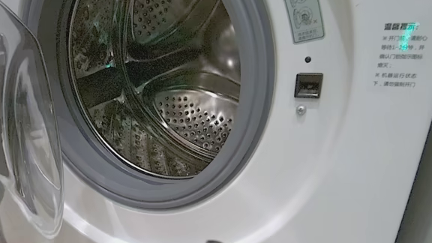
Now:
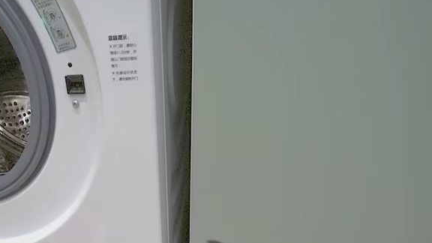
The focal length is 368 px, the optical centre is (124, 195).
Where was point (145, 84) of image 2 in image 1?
[423, 93]
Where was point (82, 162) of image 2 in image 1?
[288, 182]
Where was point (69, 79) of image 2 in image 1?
[301, 77]
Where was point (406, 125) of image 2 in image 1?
out of view
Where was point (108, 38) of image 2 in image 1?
[384, 27]
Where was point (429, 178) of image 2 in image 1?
out of view
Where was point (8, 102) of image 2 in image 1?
[178, 96]
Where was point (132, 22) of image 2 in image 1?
[431, 6]
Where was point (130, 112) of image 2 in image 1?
[388, 129]
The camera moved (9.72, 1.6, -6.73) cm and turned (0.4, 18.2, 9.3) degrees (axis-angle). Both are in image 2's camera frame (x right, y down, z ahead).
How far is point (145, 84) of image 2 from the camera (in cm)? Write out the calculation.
Match in image 1: (423, 93)
Lens distortion: too large to triangulate
Depth by eye ≈ 40.3 cm
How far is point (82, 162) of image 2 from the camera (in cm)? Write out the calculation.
Match in image 1: (288, 182)
Lens distortion: small
Without the rotation = (288, 182) rotated by (-0.4, -18.2, -9.3) degrees = (158, 170)
Parallax in x = 158 - 82 = 76 px
Pixels from centre = 158 - 124 = 34 px
Depth = (focal length * move right - pixels from centre * move ahead) / parallax = (368 * 9.72 - 34 * (-6.73)) / 76 = (3576.96 - (-228.82)) / 76 = 3805.78 / 76 = 50.1 cm
